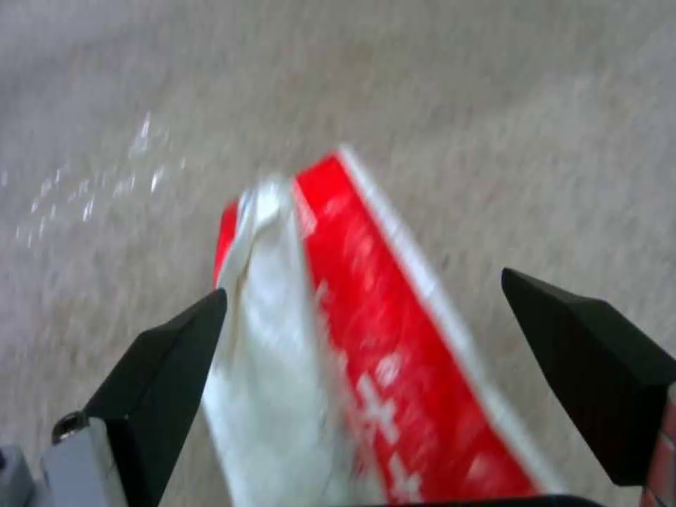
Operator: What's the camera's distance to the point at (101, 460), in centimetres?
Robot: Roughly 6.3 cm
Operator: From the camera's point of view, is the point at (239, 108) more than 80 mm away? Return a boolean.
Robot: True
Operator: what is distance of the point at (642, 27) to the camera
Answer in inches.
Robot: Roughly 8.9 in
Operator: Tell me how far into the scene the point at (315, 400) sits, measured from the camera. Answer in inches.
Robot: Roughly 4.8 in
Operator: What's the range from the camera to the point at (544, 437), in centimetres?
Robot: Roughly 13.4 cm
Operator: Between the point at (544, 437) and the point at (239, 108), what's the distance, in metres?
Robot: Roughly 0.192 m
